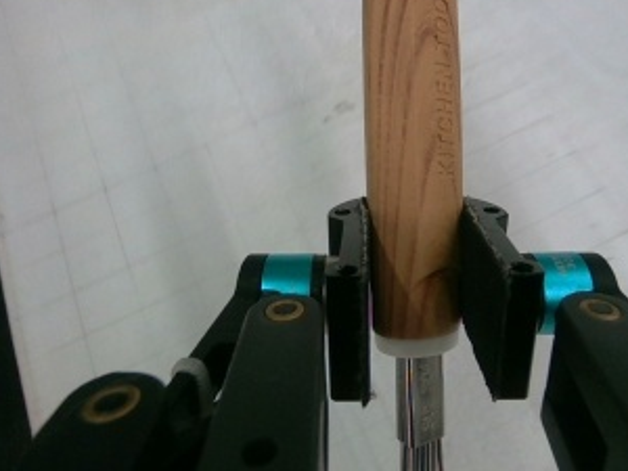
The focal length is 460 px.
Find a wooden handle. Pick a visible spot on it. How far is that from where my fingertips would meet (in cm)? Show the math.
Where the fingertips would meet: pixel (401, 245), depth ≈ 11.2 cm
Wooden handle: pixel (411, 26), depth ≈ 8.8 cm
Ahead = object depth − fingertip depth = 8.8 − 11.2 = -2.4 cm
Right of the fingertips ≈ 0.0 cm
Down from the fingertips ≈ -4.4 cm
Total distance = √(ahead² + right² + down²) = √((-2.4)² + 0.0² + (-4.4)²) = 5.0 cm
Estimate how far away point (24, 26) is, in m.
0.23
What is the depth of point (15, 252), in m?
0.19
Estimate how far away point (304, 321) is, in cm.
6.8
